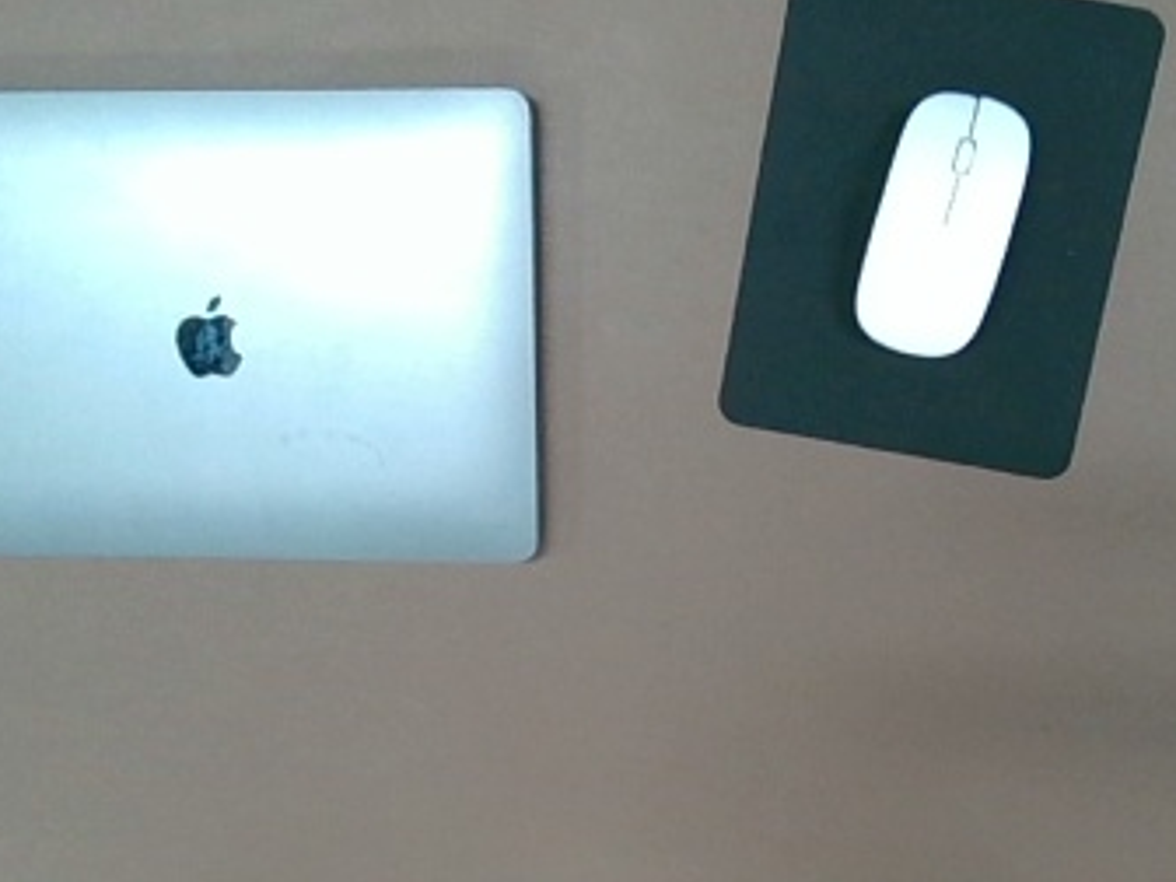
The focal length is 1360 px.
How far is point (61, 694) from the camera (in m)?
0.67
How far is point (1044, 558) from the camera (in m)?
0.64
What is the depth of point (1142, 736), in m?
0.65
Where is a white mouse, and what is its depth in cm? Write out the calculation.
Pixel: (957, 180)
Opposite edges: (906, 354), (980, 95)
Apparent size = sqrt((980 - 906)^2 + (354 - 95)^2) = 269 px
True size: about 11.3 cm
Depth = focal length * true size / apparent size = 1360 * 11.3 / 269 = 57.1 cm
